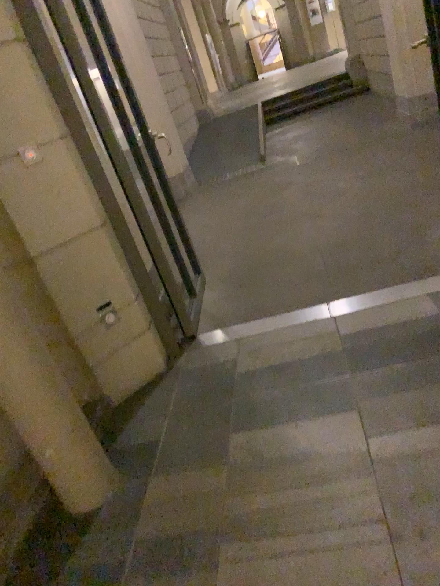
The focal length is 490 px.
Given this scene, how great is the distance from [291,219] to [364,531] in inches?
118

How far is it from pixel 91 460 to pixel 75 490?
114 millimetres

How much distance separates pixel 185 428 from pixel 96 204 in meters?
1.08

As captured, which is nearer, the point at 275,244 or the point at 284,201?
the point at 275,244

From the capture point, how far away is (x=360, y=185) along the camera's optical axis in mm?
4305

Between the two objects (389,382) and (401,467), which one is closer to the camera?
(401,467)

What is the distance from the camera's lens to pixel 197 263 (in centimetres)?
366

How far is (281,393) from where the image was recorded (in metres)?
2.04

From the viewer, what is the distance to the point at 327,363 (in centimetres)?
213

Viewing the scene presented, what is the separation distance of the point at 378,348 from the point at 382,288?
1.84 feet

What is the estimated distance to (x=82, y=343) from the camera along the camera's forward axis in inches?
88.5

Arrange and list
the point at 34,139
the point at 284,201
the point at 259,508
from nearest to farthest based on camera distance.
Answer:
1. the point at 259,508
2. the point at 34,139
3. the point at 284,201

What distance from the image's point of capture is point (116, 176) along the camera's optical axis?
240 cm

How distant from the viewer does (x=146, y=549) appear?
5.10ft

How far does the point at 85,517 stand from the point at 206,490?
46cm

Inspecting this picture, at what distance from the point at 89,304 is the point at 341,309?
1.26 metres

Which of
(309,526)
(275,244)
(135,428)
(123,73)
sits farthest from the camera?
(275,244)

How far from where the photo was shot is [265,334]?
8.32 feet

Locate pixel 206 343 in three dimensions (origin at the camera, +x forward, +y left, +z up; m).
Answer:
(2.64, 0.07, -0.31)

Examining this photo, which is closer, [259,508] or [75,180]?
[259,508]

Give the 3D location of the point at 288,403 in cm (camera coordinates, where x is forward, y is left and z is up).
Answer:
(197, -28, -47)

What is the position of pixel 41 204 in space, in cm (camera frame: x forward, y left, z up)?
(204, 74, 35)

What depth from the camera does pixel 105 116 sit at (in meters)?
2.36
